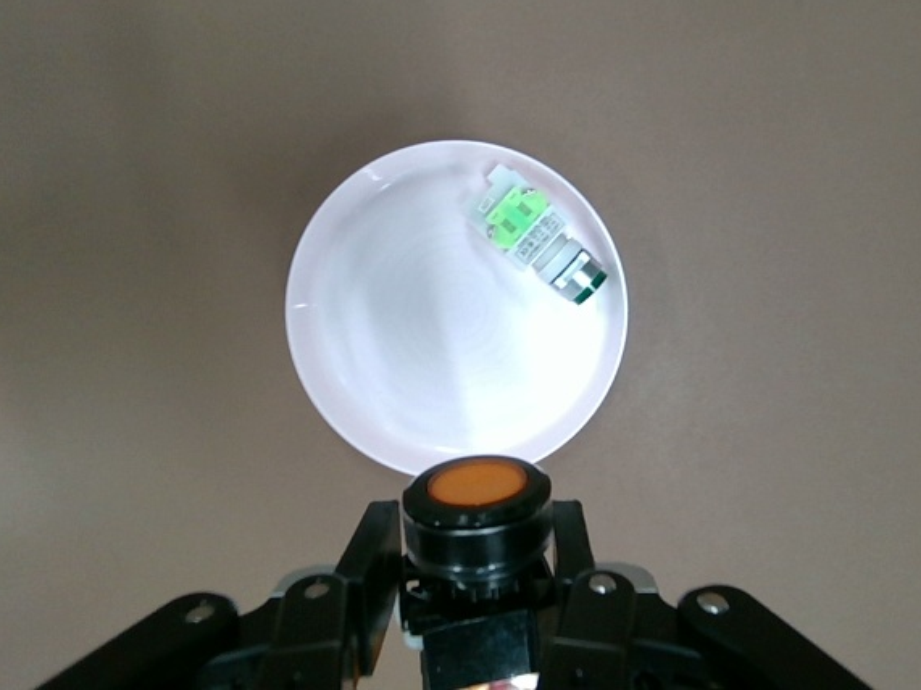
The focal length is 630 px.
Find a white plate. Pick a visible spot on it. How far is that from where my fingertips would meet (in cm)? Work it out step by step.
Where the fingertips would meet: pixel (473, 532), depth ≈ 16.4 cm
White plate: pixel (437, 352), depth ≈ 35.1 cm
Ahead = object depth - fingertip depth = 35.1 - 16.4 = 18.7 cm
Right of the fingertips ≈ -3.2 cm
Down from the fingertips ≈ -3.4 cm
Total distance = sqrt(ahead^2 + right^2 + down^2) = sqrt(18.7^2 + (-3.2)^2 + (-3.4)^2) = 19.3 cm
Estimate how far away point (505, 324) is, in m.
0.35
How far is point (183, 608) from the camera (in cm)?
10.7
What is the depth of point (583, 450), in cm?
35.8
